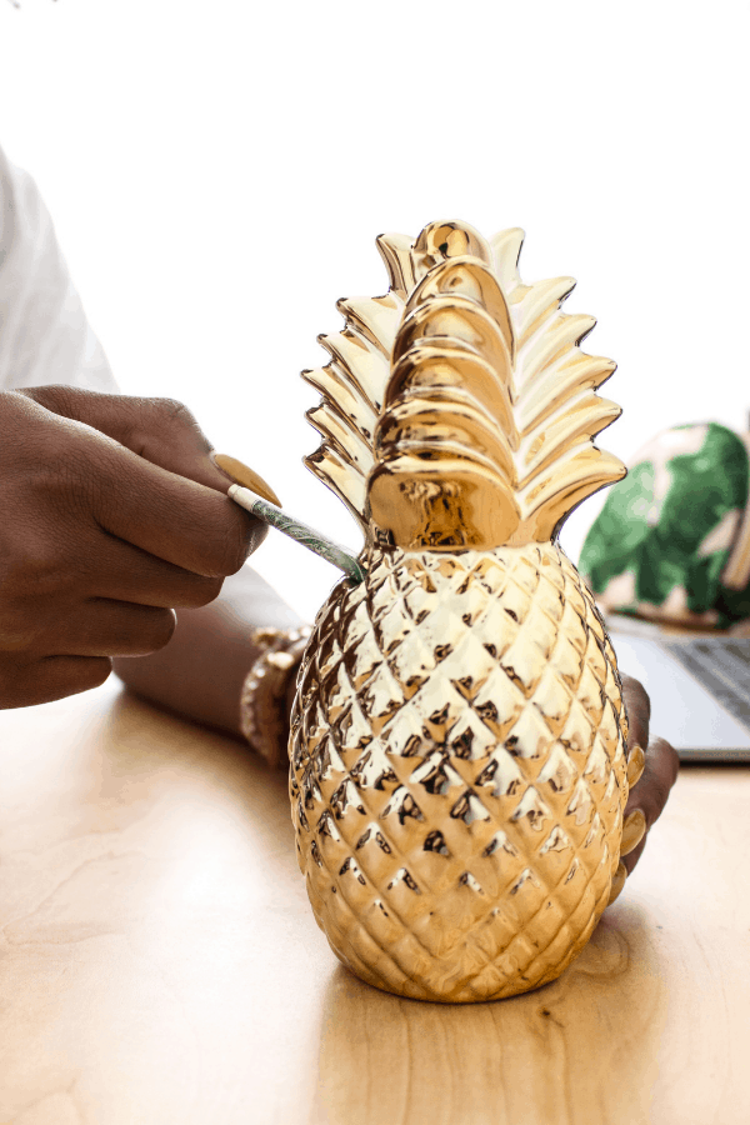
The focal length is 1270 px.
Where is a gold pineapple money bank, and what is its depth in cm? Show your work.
Position in the image: (459, 635)
Edges: (459, 223), (459, 998)
Size in pixels = 998 − 223 = 775 px
Actual size ≈ 25.0 cm
Distance = focal length × actual size / size in pixels = 1270 × 25.0 / 775 = 41.0 cm
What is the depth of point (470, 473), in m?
0.399
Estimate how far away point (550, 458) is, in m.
0.418
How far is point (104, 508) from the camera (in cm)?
46.2
